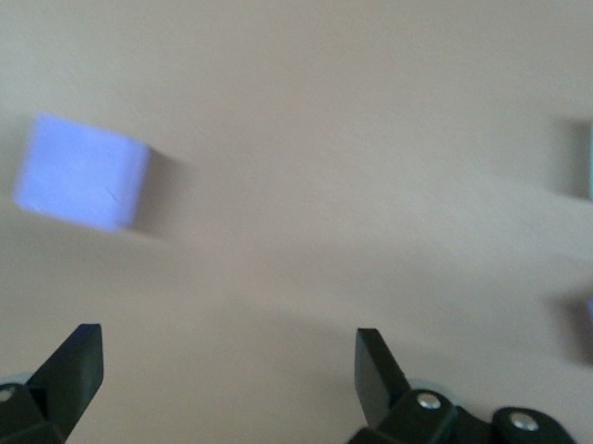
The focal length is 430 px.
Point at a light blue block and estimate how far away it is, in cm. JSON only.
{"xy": [81, 175], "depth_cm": 26.1}
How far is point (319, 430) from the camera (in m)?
0.334
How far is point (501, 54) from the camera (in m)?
0.337
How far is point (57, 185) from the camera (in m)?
0.260
